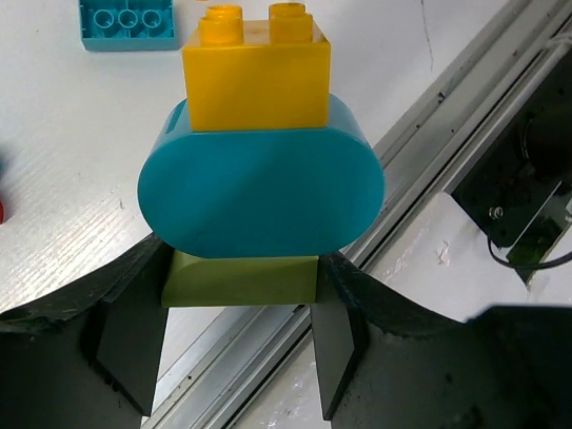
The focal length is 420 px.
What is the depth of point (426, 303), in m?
0.34
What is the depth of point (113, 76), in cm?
30.2
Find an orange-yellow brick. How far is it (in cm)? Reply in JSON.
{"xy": [255, 74], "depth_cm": 9.1}
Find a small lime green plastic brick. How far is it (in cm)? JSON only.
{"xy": [199, 281], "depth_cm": 12.2}
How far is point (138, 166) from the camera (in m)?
0.30
